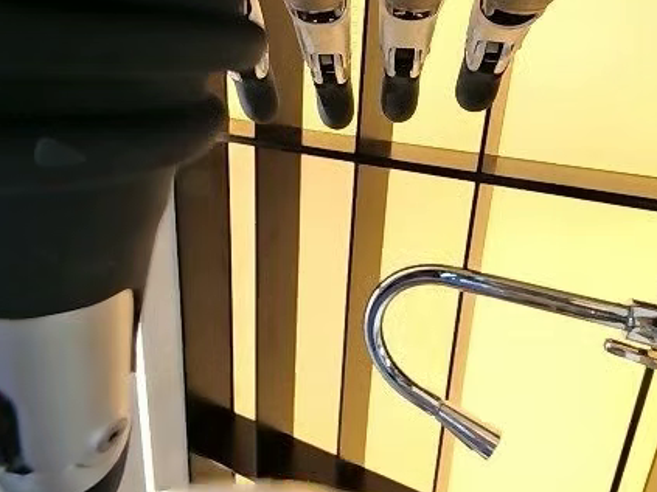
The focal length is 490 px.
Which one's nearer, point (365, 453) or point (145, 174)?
point (145, 174)
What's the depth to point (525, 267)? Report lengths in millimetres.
673
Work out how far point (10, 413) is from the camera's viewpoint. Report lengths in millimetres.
73
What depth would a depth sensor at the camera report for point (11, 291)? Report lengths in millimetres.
65
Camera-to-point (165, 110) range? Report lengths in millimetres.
64
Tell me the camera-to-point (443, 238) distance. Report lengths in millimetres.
718
